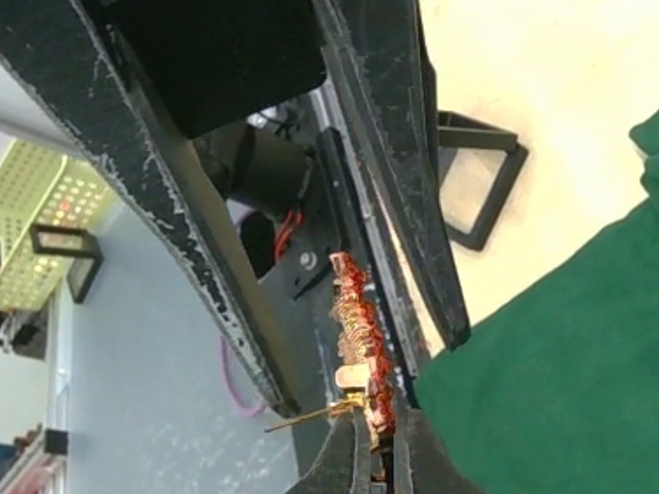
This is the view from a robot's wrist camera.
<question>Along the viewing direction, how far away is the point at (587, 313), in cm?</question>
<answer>about 38.1 centimeters</answer>
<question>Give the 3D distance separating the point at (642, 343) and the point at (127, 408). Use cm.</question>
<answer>about 58.0 centimeters</answer>
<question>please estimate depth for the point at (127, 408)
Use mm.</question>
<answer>about 797 millimeters</answer>
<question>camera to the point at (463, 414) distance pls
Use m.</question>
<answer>about 0.433 meters</answer>
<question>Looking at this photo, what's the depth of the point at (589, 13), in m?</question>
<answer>about 0.441 meters</answer>
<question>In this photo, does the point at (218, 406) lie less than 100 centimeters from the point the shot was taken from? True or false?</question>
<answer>true</answer>
